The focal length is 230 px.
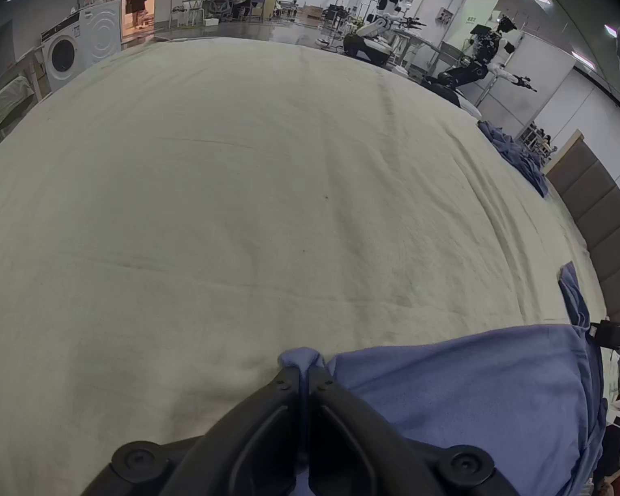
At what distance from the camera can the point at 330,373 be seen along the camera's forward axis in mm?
101

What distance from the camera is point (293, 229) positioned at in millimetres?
138

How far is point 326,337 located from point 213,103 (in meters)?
0.254

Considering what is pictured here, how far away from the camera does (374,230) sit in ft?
0.506

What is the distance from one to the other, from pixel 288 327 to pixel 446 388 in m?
0.105

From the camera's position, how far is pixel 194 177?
143 millimetres

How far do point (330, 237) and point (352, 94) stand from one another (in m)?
0.296

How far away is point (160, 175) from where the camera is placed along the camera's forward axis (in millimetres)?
138

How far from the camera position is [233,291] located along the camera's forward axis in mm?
109

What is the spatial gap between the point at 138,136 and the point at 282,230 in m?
0.168

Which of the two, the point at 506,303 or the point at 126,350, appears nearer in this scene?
the point at 126,350

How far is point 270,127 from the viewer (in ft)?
0.645

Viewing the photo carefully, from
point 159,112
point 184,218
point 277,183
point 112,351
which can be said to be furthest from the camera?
point 159,112

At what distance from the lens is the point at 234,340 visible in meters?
0.098

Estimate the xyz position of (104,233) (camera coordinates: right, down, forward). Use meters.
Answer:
(-0.126, -0.012, 0.105)

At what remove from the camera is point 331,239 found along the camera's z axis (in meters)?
0.141

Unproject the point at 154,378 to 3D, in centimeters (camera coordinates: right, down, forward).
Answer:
(-7.1, 5.8, 7.8)

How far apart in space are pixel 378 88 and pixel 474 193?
0.294 m

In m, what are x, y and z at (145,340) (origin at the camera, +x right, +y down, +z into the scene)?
(-0.078, 0.042, 0.085)

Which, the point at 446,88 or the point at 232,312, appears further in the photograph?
the point at 446,88

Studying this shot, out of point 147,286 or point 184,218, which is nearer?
point 147,286

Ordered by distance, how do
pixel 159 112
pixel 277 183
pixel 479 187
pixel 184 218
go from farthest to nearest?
pixel 479 187 > pixel 159 112 > pixel 277 183 > pixel 184 218

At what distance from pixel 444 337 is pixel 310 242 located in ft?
0.350
